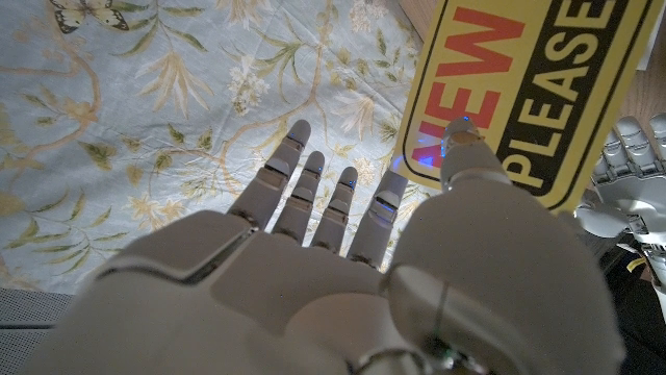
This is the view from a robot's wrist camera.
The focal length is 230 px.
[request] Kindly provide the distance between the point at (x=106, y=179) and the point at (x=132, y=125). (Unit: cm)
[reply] 10.9cm
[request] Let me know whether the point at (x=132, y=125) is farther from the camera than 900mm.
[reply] Nope
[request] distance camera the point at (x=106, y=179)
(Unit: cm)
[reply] 43.1cm
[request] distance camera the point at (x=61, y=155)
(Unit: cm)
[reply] 39.8cm
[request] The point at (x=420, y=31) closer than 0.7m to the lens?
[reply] Yep
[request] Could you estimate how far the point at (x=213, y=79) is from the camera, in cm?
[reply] 43.1cm
